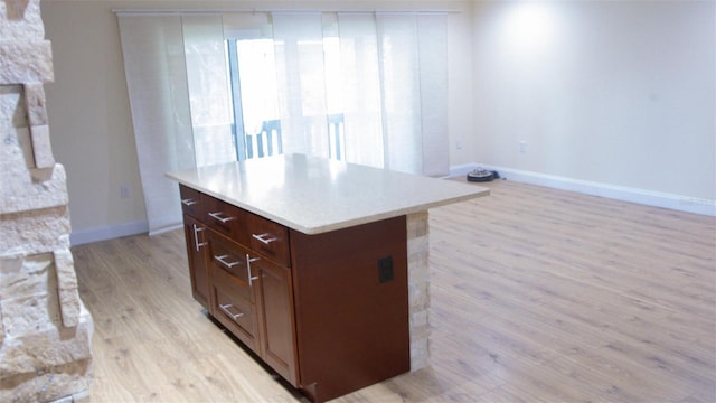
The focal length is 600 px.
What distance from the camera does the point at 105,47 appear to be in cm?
512

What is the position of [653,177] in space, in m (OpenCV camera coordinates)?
(2.74, -0.22, 5.55)

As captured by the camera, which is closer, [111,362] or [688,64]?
[111,362]

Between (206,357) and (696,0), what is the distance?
4.75 metres

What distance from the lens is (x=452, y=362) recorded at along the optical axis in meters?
2.92

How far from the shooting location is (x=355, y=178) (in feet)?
10.2

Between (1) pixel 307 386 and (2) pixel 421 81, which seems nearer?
(1) pixel 307 386

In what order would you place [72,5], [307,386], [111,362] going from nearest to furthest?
[307,386] → [111,362] → [72,5]

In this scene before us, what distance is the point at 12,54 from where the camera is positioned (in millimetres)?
674

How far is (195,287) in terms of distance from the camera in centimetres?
366

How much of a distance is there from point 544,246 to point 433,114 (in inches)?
112

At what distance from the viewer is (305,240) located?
241 cm

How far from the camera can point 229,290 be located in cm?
312

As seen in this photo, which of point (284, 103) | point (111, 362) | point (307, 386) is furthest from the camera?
point (284, 103)

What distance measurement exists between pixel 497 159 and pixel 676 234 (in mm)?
2763

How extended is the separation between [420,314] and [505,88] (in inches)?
187

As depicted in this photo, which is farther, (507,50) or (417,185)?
(507,50)

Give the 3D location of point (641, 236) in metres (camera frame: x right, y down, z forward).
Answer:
(2.23, 0.28, 4.71)

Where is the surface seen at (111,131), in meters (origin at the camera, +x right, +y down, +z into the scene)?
(-2.17, -0.61, 5.27)

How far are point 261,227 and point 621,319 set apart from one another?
206 cm

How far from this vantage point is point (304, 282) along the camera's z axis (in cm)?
243

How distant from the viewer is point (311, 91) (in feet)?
20.1

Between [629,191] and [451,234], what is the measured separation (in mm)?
1994
